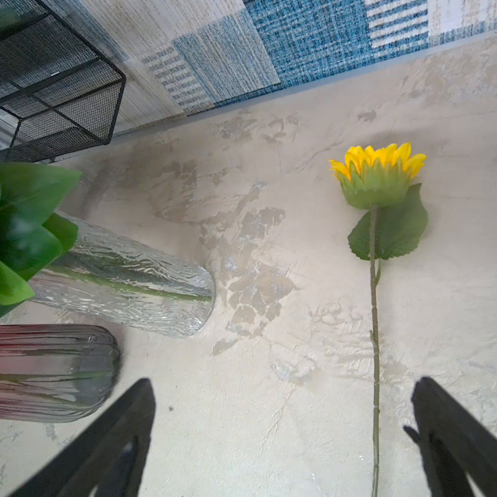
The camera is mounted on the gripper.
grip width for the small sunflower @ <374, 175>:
5.1 cm
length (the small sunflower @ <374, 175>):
7.5 cm
